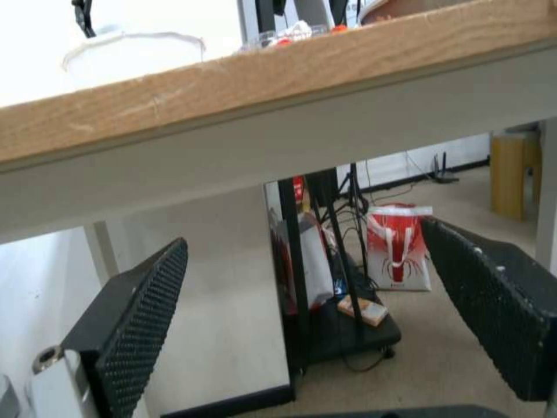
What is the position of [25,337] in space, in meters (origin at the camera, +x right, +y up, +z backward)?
(-0.783, -0.275, -0.852)

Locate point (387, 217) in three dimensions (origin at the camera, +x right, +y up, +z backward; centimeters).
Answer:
(51.0, -0.2, -135.3)

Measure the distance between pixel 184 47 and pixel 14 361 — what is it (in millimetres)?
965

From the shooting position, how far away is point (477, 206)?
2.125 meters

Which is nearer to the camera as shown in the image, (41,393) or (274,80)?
(41,393)

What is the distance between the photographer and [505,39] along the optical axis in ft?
0.488

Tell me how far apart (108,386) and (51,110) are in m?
0.132

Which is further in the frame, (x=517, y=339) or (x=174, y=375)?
(x=174, y=375)

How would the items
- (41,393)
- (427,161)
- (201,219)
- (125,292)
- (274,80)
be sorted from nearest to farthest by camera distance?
1. (41,393)
2. (125,292)
3. (274,80)
4. (201,219)
5. (427,161)

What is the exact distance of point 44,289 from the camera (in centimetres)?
83.0

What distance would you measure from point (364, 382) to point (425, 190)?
2.142m

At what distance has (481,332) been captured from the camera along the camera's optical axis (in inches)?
3.36

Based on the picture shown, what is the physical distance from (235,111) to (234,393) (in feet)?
3.090

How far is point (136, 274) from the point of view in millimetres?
96

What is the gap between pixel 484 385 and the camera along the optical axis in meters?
0.873

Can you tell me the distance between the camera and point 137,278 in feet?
0.308

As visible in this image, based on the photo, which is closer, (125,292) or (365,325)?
(125,292)

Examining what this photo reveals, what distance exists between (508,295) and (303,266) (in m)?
0.946

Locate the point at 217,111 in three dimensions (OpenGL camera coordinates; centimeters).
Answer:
(-3.4, 4.2, -15.1)

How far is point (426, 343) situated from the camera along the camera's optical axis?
1066 millimetres

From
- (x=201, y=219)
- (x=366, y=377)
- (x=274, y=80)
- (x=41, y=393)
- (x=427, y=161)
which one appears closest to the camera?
(x=41, y=393)

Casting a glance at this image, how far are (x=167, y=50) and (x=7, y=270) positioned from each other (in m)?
0.810

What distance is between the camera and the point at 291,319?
1.216 meters
